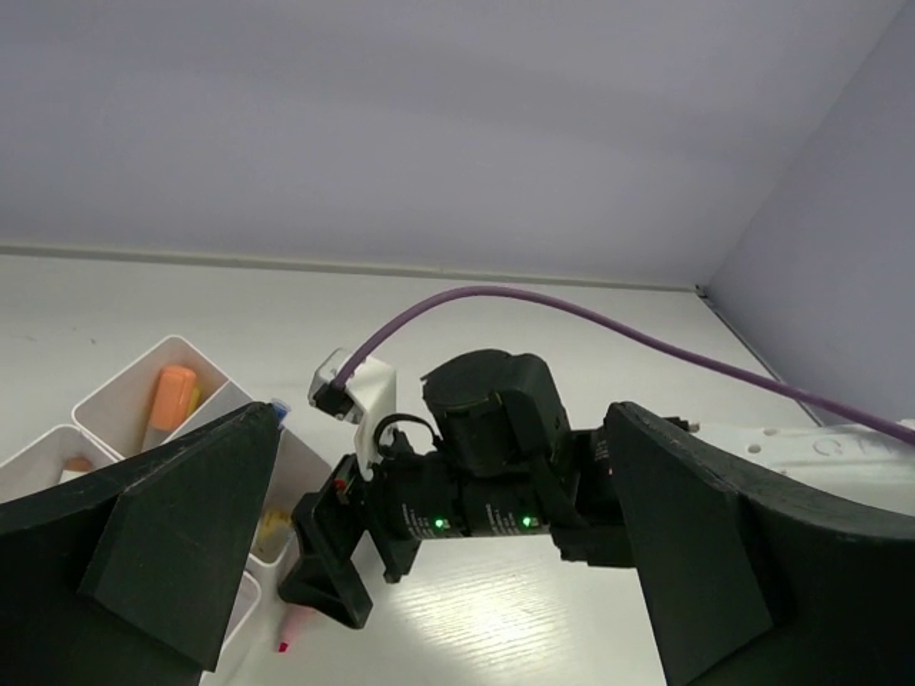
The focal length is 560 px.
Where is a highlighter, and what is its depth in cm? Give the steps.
Location: (173, 399)
Edge pixels: (151, 405), (187, 414)
Apparent span = sqrt((187 - 151)^2 + (414 - 405)^2) = 37 px
Physical span ≈ 2.4 cm
Distance = focal length * physical span / apparent span = 560 * 2.4 / 37 = 36.3 cm
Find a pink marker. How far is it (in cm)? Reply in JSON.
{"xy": [296, 615], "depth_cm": 40.9}
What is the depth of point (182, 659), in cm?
10.2
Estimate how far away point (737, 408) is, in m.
0.77
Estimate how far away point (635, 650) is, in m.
0.47
